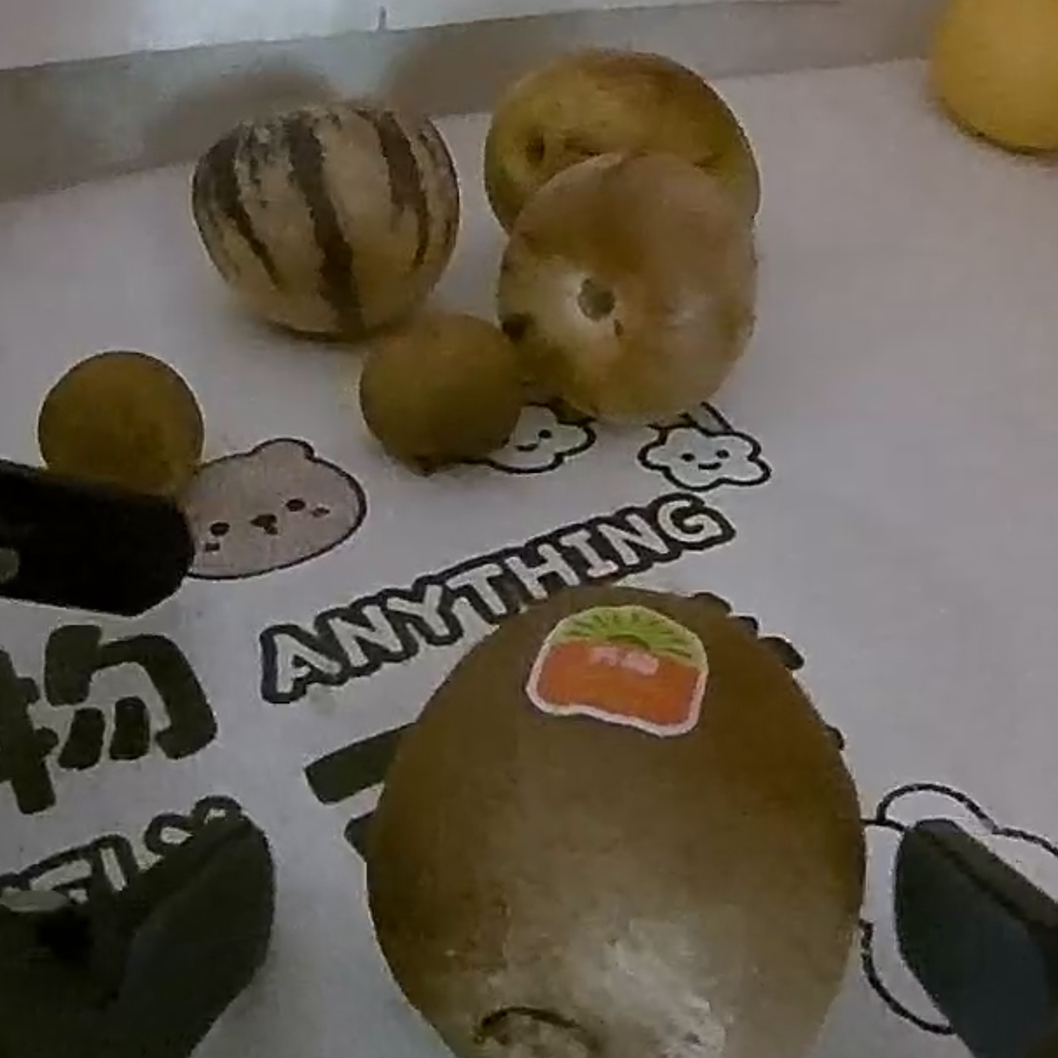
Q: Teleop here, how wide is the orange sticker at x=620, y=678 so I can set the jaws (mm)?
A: 18
